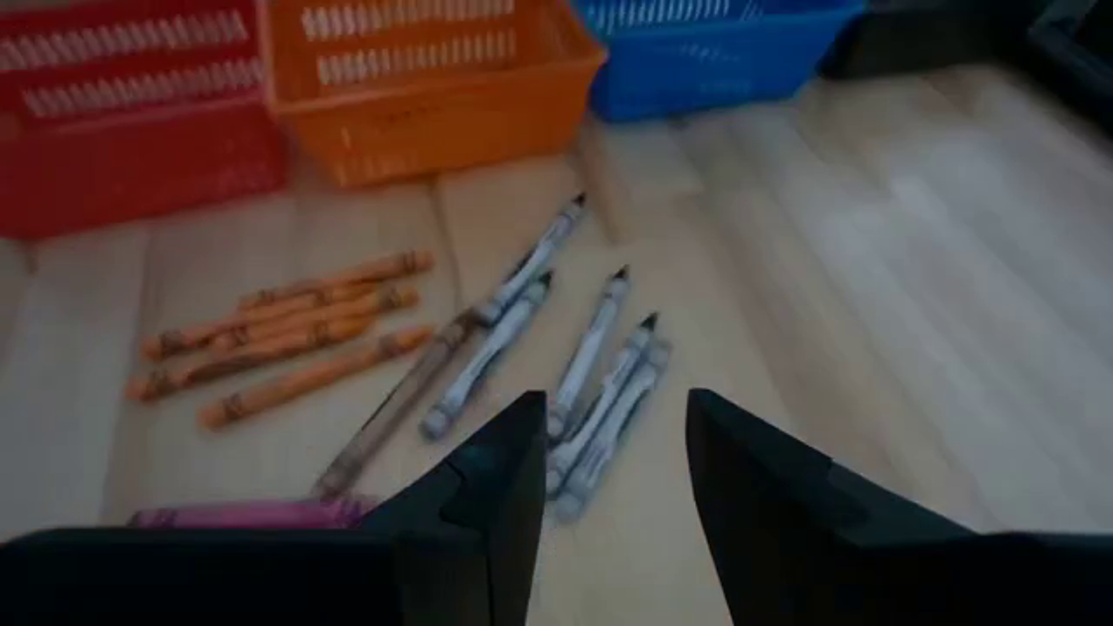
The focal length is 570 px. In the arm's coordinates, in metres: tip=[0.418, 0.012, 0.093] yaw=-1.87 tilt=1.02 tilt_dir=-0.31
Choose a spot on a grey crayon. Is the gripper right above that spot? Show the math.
Grey crayon: pixel (446, 411)
Where the gripper would land: (587, 553)
Offset right in the image ≈ -0.053 m
Offset up in the image ≈ 0.049 m
Image right, in the arm's axes = (cos(yaw), sin(yaw)) = (cos(-1.87), sin(-1.87)) = (-0.295, -0.956)
Image up, in the arm's axes = (-sin(yaw), cos(yaw)) = (0.956, -0.295)
Move = offset right * image right + offset up * image up = -0.053 * (-0.295, -0.956) + 0.049 * (0.956, -0.295) = (0.062, 0.036) m
Target = tip + move = (0.418, 0.012) + (0.062, 0.036) = (0.480, 0.048) m
Distance to move = sqrt(0.062^2 + 0.036^2) = 0.072 m
Lined up (within 0.02 m)? 0.072 >= 0.02, so no
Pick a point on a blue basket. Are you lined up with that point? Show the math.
Blue basket: pixel (705, 53)
Where the gripper would land: (587, 553)
Offset right in the image ≈ 0.064 m
Offset up in the image ≈ 0.235 m
Image right, in the arm's axes = (cos(yaw), sin(yaw)) = (cos(-1.87), sin(-1.87)) = (-0.295, -0.956)
Image up, in the arm's axes = (-sin(yaw), cos(yaw)) = (0.956, -0.295)
Move = offset right * image right + offset up * image up = 0.064 * (-0.295, -0.956) + 0.235 * (0.956, -0.295) = (0.206, -0.131) m
Target = tip + move = (0.418, 0.012) + (0.206, -0.131) = (0.624, -0.119) m
Distance to move = sqrt(0.206^2 + (-0.131)^2) = 0.244 m
Lined up (within 0.02 m)? 0.244 >= 0.02, so no
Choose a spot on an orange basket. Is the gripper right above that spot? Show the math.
Orange basket: pixel (446, 115)
Where the gripper would land: (587, 553)
Offset right in the image ≈ -0.064 m
Offset up in the image ≈ 0.179 m
Image right, in the arm's axes = (cos(yaw), sin(yaw)) = (cos(-1.87), sin(-1.87)) = (-0.295, -0.956)
Image up, in the arm's axes = (-sin(yaw), cos(yaw)) = (0.956, -0.295)
Move = offset right * image right + offset up * image up = -0.064 * (-0.295, -0.956) + 0.179 * (0.956, -0.295) = (0.190, 0.008) m
Target = tip + move = (0.418, 0.012) + (0.190, 0.008) = (0.608, 0.020) m
Distance to move = sqrt(0.190^2 + 0.008^2) = 0.190 m
Lined up (within 0.02 m)? 0.190 >= 0.02, so no
